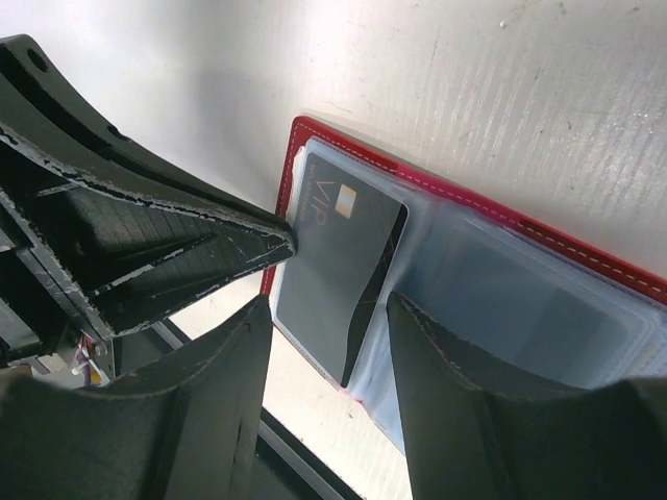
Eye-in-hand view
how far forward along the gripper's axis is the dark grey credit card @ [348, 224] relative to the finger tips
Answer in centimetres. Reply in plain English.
About 2.7 cm.
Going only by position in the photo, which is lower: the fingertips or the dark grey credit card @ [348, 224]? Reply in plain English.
The fingertips are lower in the photo.
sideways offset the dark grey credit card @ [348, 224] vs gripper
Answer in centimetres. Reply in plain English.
For the dark grey credit card @ [348, 224]: 0.7 cm to the right.
